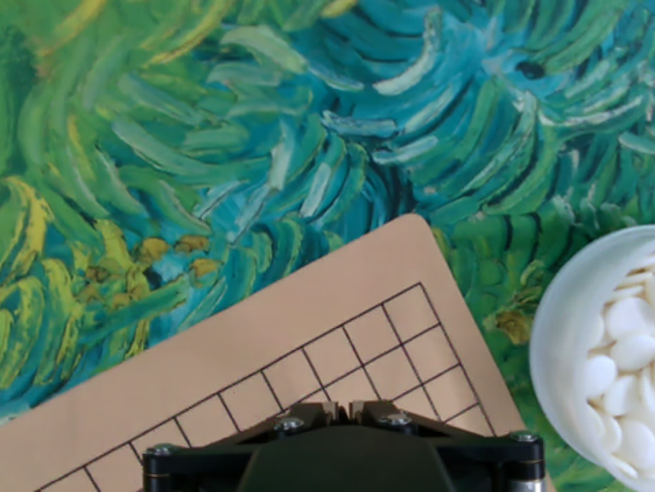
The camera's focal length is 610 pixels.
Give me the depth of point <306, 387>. 30.5 centimetres
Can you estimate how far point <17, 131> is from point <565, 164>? 26.6 centimetres
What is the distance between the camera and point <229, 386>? 29.9 centimetres
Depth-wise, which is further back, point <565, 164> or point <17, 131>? point <565, 164>
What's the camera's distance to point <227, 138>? 29.3 centimetres
